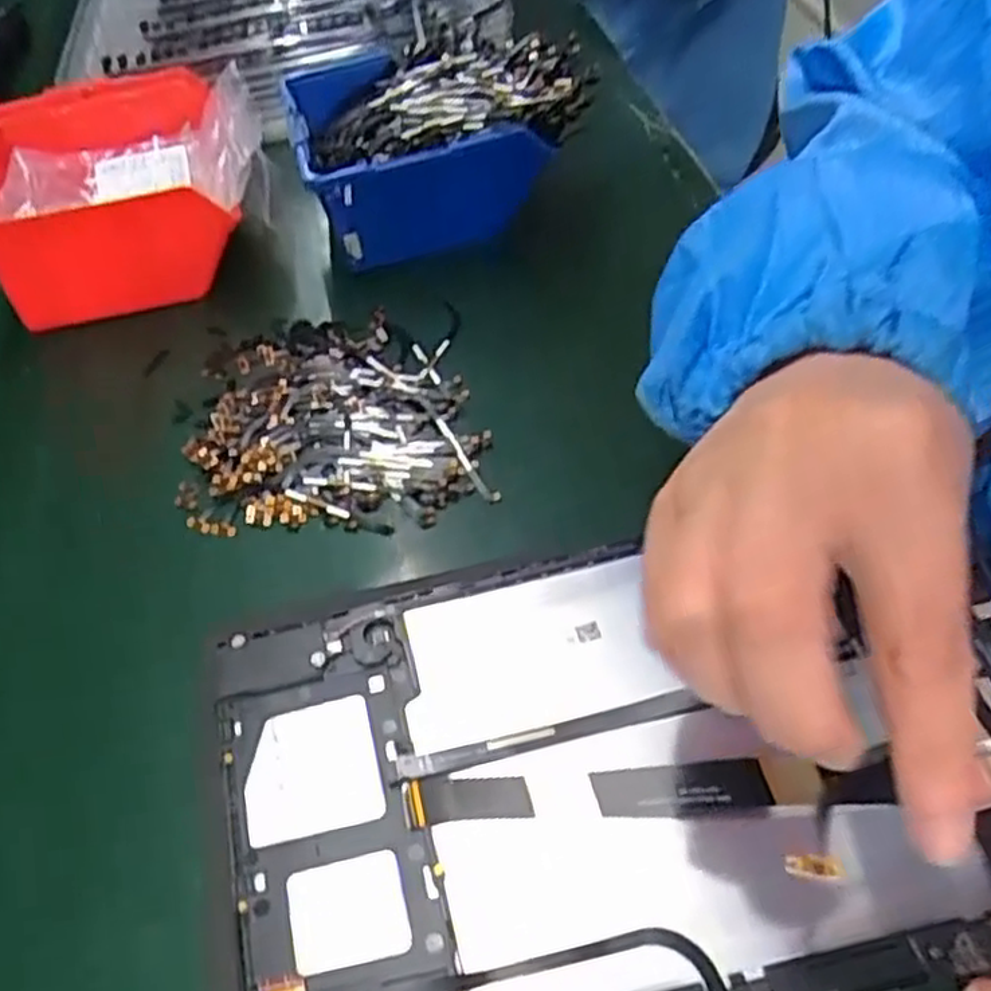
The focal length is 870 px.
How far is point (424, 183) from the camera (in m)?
0.428
